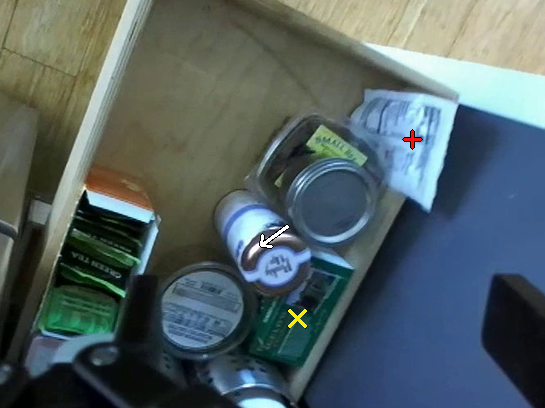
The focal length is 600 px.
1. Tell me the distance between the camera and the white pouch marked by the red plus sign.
24.0 in
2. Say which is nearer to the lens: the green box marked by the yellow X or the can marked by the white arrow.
The can
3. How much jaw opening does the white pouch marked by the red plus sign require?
3.8 in
